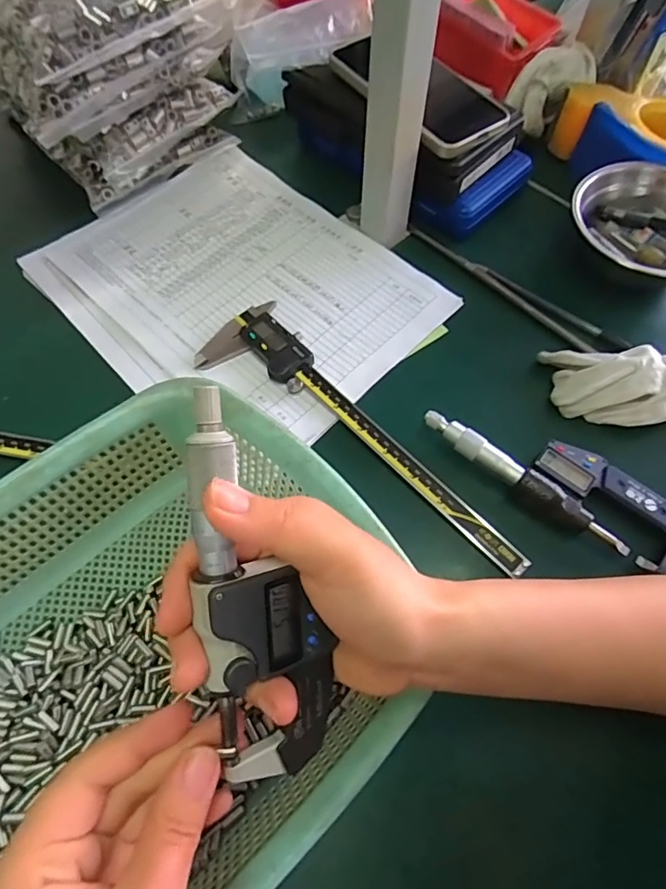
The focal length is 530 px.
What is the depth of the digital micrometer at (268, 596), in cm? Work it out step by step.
Endpoints: (215, 386), (289, 774)
Actual size ≈ 15.1 cm
Apparent size = √((289 − 215)² + (774 − 386)²) = 395 px
Depth = focal length × actual size / apparent size = 530 × 15.1 / 395 = 20.3 cm
